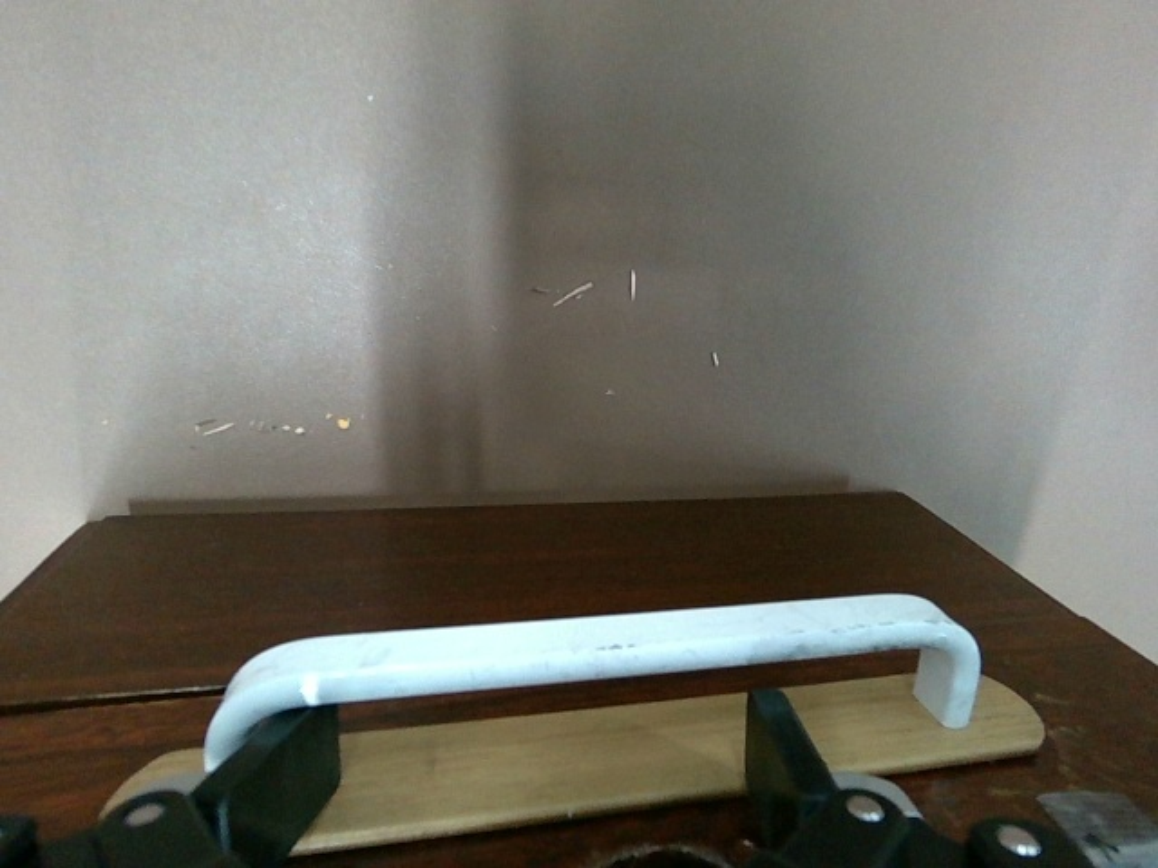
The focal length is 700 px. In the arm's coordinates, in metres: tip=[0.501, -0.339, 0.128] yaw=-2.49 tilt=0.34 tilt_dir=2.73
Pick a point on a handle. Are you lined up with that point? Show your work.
Handle: pixel (359, 668)
Going straight down, the gripper lands at: (540, 706)
Error right in the image ≈ -0.035 m
Error up in the image ≈ 0.032 m
Image right, in the arm's axes = (cos(yaw), sin(yaw)) = (cos(-2.49), sin(-2.49)) = (-0.795, -0.606)
Image up, in the arm's axes = (-sin(yaw), cos(yaw)) = (0.606, -0.795)
Move = error right × image right + error up × image up = -0.035 × (-0.795, -0.606) + 0.032 × (0.606, -0.795) = (0.047, -0.004) m
Target = tip + move = (0.501, -0.339) + (0.047, -0.004) = (0.548, -0.343) m
Length of the move = √(0.047² + (-0.004)²) = 0.047 m
Lined up (within 0.02 m)? 0.047 ≥ 0.02, so no
